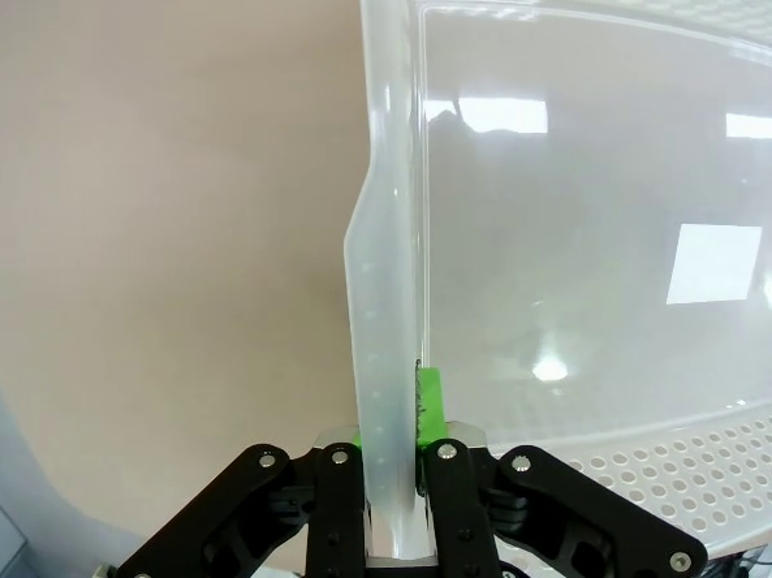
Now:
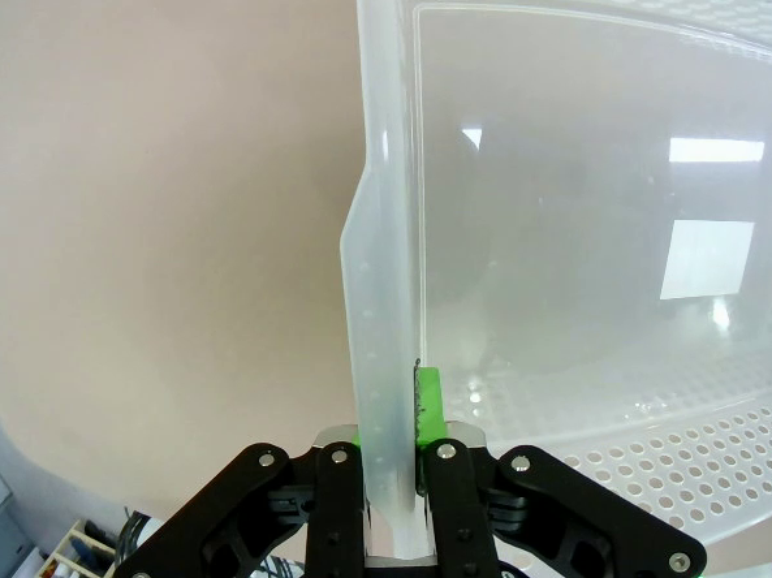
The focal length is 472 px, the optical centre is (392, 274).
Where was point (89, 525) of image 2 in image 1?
[111, 570]
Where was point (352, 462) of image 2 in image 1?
on the gripper
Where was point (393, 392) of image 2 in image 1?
moved
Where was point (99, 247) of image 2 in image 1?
[259, 190]
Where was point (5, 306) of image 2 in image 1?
[67, 306]
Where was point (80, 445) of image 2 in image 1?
[171, 489]
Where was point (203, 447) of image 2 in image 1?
hidden
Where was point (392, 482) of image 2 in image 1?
moved
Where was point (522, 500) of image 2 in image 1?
on the gripper
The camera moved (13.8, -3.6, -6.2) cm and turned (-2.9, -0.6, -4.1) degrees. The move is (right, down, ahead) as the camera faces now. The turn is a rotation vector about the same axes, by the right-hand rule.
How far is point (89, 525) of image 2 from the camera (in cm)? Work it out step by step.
Same point in image 1: (111, 570)
Lens distortion: too large to triangulate
Estimated depth ~ 245.2 cm
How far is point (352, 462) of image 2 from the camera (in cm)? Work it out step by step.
Same point in image 1: it moves with the camera, so can't triangulate
Estimated depth ~ 10.4 cm
